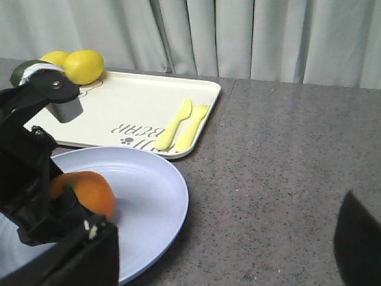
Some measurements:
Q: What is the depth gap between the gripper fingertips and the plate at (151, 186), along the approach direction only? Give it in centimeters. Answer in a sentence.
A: Along where the gripper points, the separation between its tips and the plate at (151, 186) is 28.5 cm.
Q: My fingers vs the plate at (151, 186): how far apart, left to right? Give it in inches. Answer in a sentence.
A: The left-right offset of the plate at (151, 186) with respect to the end effector is 3.5 in to the left.
